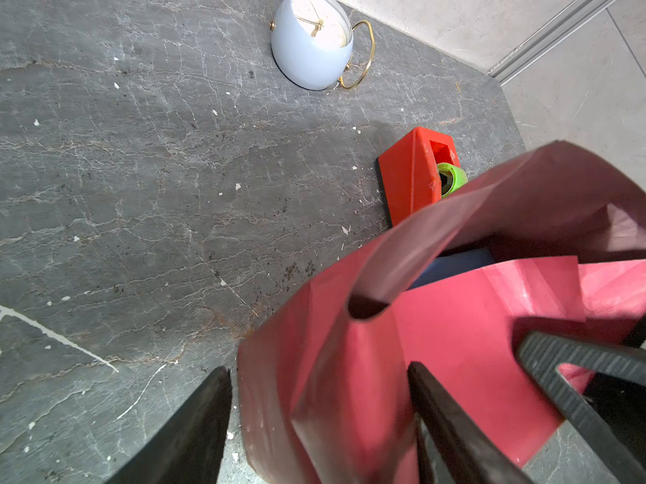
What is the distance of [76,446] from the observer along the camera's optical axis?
0.147 m

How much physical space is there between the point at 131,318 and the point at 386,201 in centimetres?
26.2

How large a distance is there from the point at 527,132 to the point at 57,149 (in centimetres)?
79.8

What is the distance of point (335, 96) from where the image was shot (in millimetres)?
324

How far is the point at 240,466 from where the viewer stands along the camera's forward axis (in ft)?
0.594

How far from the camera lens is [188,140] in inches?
8.65

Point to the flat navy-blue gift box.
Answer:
(450, 268)

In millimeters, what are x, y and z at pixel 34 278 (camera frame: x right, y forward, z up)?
(-168, 154, -20)

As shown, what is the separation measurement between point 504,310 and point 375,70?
1.193ft

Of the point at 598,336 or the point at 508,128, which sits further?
the point at 508,128

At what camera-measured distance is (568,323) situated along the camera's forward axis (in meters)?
0.131

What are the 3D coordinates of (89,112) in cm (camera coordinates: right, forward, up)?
(-17.0, 18.9, 8.8)

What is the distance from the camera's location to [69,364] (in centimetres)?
15.3

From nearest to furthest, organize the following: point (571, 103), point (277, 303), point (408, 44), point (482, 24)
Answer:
point (277, 303) < point (408, 44) < point (482, 24) < point (571, 103)

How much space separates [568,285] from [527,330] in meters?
0.028

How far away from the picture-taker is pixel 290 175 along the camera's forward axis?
0.261 metres

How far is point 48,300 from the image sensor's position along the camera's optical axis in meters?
0.155
